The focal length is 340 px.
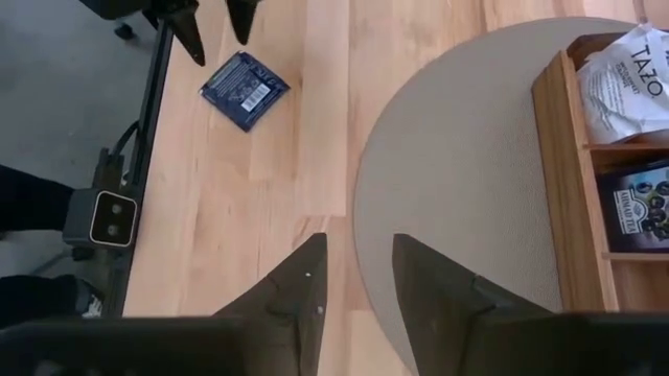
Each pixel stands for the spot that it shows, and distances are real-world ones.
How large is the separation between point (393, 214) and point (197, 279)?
18.2 cm

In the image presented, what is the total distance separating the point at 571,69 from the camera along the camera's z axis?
0.26m

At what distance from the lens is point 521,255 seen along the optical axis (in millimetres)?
274

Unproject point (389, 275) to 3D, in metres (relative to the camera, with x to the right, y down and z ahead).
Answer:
(0.048, 0.070, 0.281)

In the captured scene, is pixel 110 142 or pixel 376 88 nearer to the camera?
pixel 376 88

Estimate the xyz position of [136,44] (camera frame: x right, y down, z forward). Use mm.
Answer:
(-842, -633, 1449)

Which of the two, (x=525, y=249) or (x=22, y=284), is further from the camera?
(x=22, y=284)

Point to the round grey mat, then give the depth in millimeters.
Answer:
[459,157], 302 millimeters

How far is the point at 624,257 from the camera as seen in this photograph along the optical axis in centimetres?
21.8

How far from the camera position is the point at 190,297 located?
29.5 cm

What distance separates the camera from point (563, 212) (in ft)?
0.85

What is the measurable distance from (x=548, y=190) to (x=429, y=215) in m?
0.10

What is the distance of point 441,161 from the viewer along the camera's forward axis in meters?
0.30

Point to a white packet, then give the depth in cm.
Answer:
[632, 85], 23.3 cm

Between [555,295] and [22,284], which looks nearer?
[555,295]

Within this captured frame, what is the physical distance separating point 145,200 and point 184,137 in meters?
0.07

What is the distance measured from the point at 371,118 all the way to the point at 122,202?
236 millimetres

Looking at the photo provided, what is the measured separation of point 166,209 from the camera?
12.61 inches

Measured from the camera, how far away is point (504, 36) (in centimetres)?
32.9
